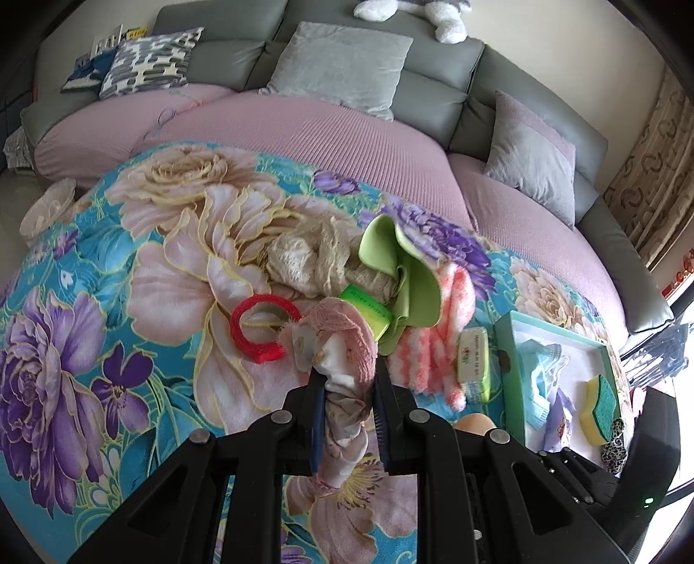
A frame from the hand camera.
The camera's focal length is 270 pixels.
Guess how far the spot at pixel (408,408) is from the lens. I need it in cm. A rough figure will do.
around 8 centimeters

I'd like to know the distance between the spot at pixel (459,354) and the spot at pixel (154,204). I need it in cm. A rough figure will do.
around 35 centimeters

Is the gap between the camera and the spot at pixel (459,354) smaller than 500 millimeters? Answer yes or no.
yes

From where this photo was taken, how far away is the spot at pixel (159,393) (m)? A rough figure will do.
around 0.15 meters

